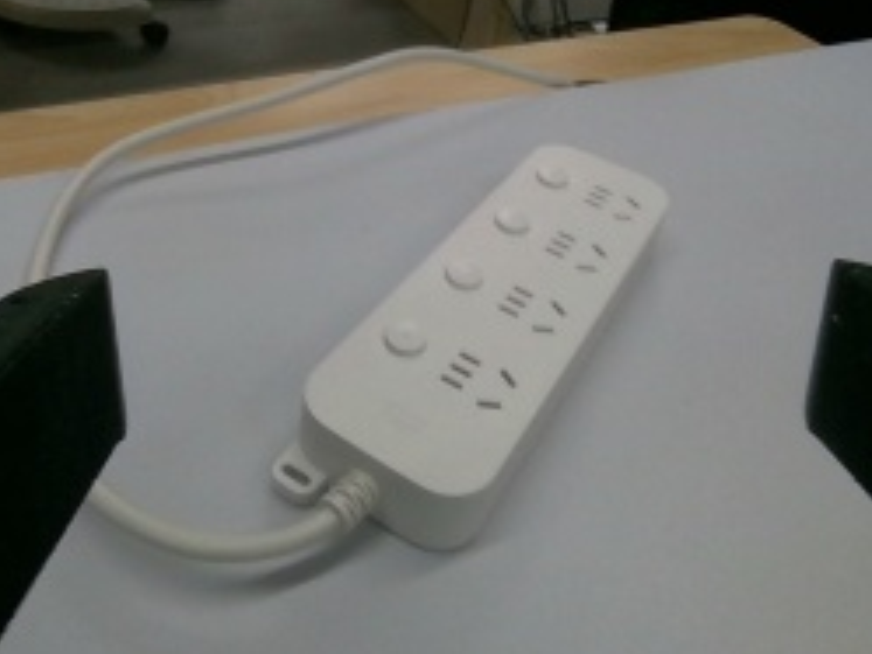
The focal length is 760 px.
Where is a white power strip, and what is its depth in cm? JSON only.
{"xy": [439, 382], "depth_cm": 24.9}
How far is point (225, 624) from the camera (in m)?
0.216
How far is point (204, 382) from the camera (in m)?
0.278
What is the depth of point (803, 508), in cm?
26.2
